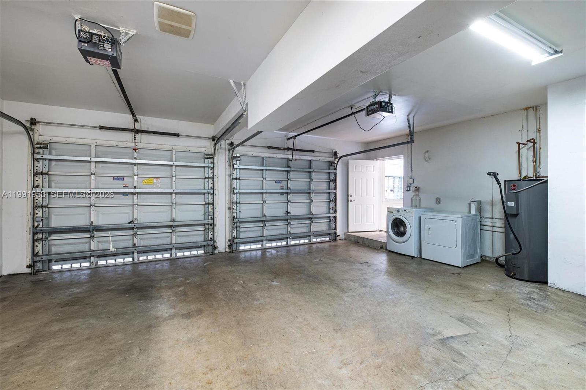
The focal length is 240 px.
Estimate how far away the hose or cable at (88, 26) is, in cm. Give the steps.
Edge pixels: (75, 32), (114, 34)
Real size: about 33.3 cm
Size in pixels = sqrt((114 - 75)^2 + (34 - 32)^2) = 39 px
Depth = focal length * real size / size in pixels = 240 * 33.3 / 39 = 204.9 cm
